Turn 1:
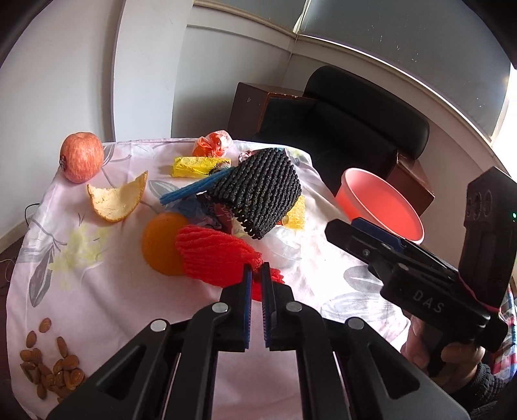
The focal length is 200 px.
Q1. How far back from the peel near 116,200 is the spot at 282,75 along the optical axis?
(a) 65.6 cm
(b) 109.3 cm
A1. (b) 109.3 cm

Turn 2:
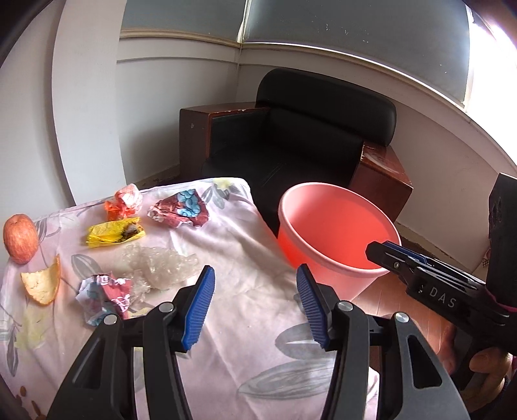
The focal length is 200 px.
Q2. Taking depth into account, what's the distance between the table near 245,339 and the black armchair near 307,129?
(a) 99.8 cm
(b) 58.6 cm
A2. (a) 99.8 cm

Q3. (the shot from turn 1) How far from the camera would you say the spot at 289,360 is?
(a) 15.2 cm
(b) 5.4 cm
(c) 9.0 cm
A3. (a) 15.2 cm

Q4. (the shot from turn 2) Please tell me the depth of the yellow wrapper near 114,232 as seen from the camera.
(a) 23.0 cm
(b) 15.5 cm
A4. (a) 23.0 cm

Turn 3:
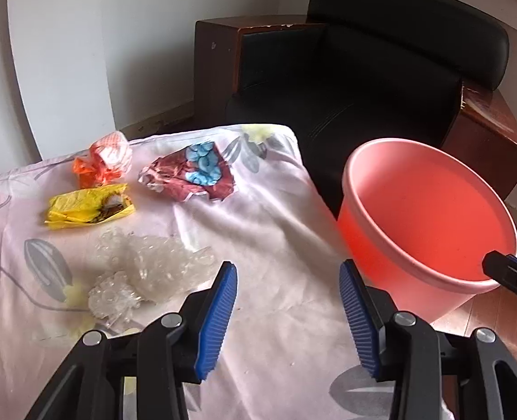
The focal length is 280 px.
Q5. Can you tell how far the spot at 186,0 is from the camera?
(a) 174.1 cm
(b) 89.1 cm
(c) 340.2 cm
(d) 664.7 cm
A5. (b) 89.1 cm

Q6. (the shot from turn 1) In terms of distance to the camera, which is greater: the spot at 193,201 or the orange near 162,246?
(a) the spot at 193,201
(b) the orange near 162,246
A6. (a) the spot at 193,201

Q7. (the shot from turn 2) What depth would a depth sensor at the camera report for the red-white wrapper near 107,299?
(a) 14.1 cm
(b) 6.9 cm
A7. (a) 14.1 cm

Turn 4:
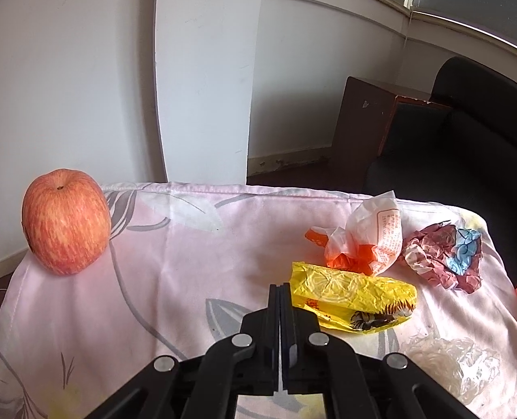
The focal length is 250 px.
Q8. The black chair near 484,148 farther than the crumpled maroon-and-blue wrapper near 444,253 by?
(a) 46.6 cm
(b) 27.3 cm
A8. (a) 46.6 cm

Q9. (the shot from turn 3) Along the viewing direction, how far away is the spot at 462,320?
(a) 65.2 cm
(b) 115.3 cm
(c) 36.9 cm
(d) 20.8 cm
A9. (a) 65.2 cm

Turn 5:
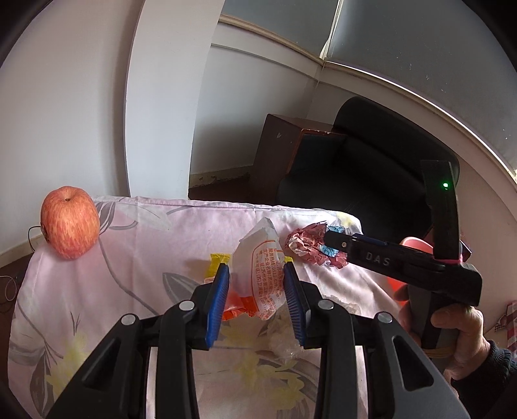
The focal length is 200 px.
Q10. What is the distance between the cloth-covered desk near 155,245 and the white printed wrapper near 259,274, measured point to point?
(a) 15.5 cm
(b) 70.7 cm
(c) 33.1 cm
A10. (a) 15.5 cm

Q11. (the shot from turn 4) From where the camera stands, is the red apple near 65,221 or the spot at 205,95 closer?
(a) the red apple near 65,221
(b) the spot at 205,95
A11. (a) the red apple near 65,221

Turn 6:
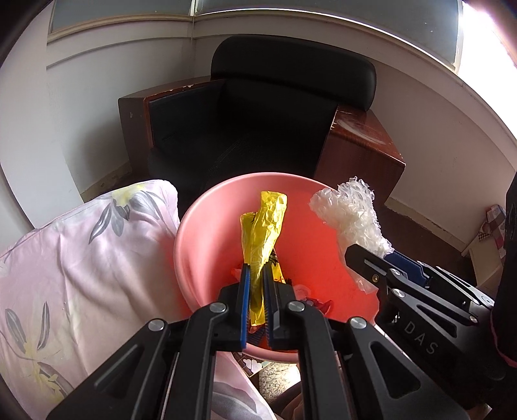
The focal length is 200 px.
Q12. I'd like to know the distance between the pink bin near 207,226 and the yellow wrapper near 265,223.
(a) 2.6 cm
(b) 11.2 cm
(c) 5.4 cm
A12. (b) 11.2 cm

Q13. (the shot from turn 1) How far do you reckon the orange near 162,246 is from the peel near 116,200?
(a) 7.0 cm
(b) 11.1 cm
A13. (b) 11.1 cm

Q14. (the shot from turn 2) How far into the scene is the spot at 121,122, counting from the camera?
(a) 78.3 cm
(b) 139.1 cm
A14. (a) 78.3 cm

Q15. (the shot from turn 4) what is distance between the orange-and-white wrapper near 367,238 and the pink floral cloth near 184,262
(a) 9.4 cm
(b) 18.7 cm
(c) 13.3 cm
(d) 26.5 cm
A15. (c) 13.3 cm

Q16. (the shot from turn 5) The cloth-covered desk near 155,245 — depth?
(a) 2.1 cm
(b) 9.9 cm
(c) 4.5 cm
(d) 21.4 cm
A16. (d) 21.4 cm

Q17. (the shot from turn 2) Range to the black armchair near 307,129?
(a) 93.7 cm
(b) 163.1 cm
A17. (a) 93.7 cm

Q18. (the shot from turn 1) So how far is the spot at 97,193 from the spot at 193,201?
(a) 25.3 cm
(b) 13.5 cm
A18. (b) 13.5 cm

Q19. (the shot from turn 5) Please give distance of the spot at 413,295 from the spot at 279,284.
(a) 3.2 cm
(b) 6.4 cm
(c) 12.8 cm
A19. (c) 12.8 cm

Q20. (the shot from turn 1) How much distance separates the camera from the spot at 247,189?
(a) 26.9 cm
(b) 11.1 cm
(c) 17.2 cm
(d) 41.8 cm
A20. (c) 17.2 cm

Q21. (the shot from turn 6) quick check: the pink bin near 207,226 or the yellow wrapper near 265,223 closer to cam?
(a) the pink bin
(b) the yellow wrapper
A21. (b) the yellow wrapper

